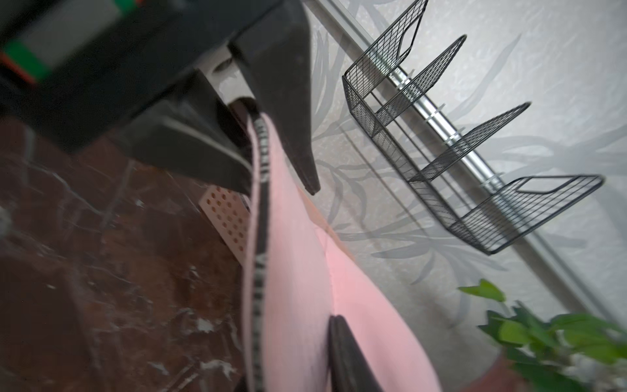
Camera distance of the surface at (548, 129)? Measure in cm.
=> 43.4
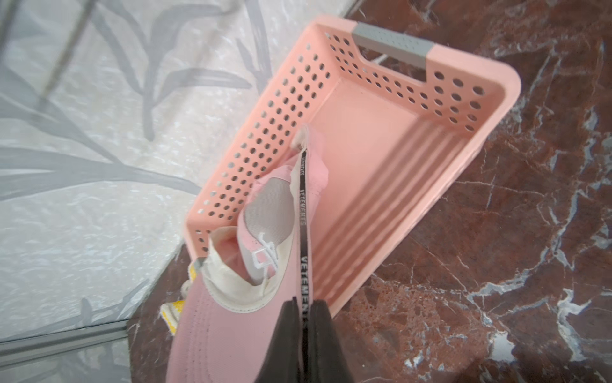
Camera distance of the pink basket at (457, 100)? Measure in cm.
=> 17.1
